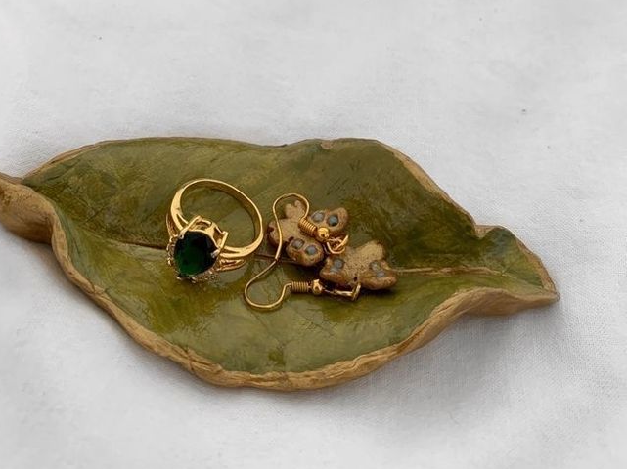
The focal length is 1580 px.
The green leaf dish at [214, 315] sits 349 millimetres from the camera.
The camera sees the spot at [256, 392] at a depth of 337 millimetres.
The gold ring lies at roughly 353 millimetres from the camera.
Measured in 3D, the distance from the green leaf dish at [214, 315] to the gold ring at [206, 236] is 17 millimetres.
